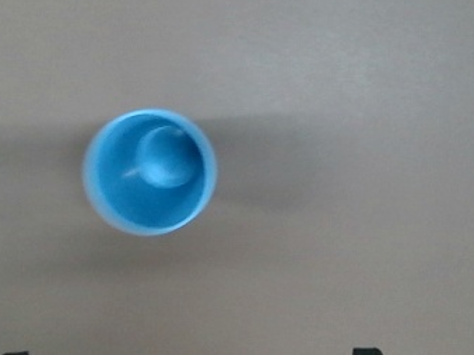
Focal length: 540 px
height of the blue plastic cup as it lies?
about 9 centimetres

